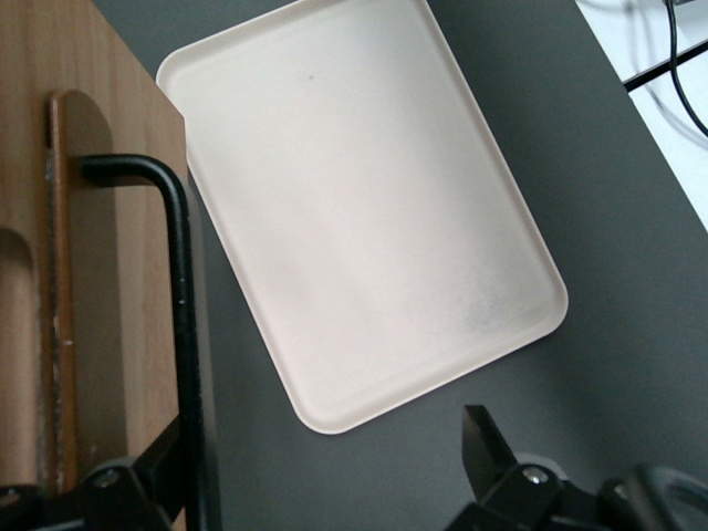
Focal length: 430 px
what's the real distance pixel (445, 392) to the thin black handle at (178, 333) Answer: ~30.7 centimeters.
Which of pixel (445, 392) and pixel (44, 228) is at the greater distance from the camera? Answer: Pixel (445, 392).
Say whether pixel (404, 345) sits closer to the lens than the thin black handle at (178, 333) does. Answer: No.
